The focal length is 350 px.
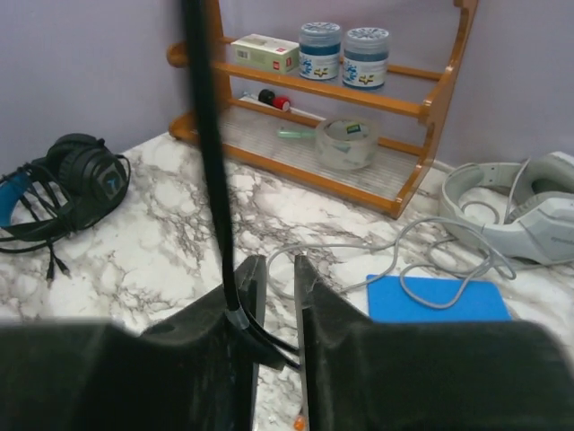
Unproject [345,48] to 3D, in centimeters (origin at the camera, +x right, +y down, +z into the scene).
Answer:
(8.1, -24.4, 50.3)

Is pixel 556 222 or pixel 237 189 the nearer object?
pixel 556 222

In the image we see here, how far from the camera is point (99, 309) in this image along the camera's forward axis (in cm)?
43.8

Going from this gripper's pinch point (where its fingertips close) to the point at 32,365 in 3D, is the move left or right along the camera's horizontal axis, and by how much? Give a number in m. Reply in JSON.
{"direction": "left", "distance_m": 0.017}

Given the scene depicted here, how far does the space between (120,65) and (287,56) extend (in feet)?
1.17

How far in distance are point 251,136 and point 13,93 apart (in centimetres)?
40.9

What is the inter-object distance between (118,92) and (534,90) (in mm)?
729

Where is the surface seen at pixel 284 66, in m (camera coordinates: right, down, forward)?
(-0.008, -0.244, 0.565)

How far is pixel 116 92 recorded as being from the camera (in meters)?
0.70

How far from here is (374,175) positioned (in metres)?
0.59

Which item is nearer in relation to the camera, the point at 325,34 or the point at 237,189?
the point at 325,34

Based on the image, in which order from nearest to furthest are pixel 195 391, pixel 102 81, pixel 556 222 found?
pixel 195 391 → pixel 556 222 → pixel 102 81

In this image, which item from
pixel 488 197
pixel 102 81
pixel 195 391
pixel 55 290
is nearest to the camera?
pixel 195 391

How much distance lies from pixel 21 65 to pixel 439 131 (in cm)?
70.7

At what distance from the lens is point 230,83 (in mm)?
855

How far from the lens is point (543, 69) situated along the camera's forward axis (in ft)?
1.54

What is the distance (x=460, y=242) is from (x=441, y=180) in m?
0.15

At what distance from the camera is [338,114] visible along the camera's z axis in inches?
30.30

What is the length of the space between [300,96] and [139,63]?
351 millimetres

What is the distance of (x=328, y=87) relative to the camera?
0.52 meters

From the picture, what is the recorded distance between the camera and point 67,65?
0.62 metres

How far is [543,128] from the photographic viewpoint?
0.51 m

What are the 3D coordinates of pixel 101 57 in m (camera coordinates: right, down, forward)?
(-0.355, -0.304, 0.656)

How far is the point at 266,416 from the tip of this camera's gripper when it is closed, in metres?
0.26

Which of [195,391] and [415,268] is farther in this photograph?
[415,268]

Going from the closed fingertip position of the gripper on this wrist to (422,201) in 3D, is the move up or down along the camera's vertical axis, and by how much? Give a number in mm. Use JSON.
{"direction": "up", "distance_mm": 46}

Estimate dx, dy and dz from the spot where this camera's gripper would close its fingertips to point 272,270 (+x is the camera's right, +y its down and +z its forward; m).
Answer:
(-0.018, 0.051, 0.324)
